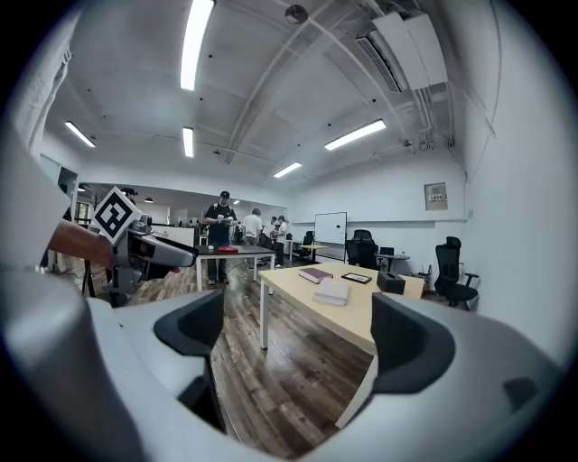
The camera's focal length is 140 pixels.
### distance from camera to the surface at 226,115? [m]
2.32

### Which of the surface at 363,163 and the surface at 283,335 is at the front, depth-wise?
surface at 283,335

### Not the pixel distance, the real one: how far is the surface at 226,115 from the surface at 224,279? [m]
3.50

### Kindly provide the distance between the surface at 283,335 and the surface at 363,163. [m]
4.11

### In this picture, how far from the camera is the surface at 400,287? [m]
0.64

